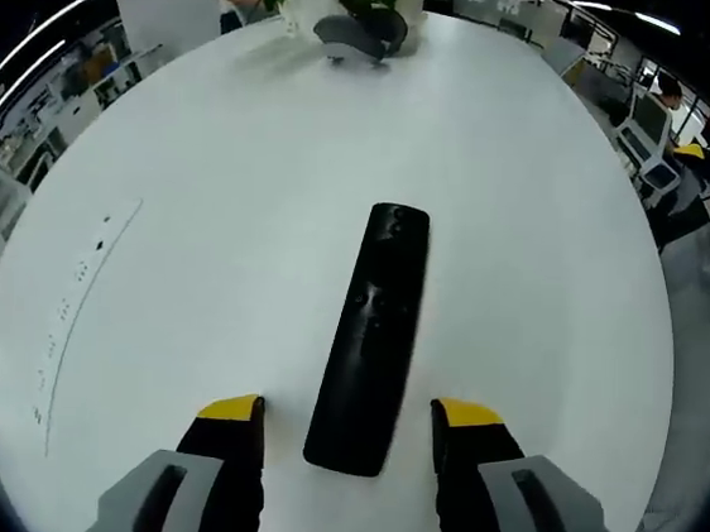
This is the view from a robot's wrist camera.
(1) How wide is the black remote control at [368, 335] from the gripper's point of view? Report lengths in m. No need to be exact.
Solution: 0.04 meters
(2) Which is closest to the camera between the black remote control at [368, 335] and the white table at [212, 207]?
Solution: the black remote control
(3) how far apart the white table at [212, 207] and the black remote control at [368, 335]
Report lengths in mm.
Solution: 156 millimeters
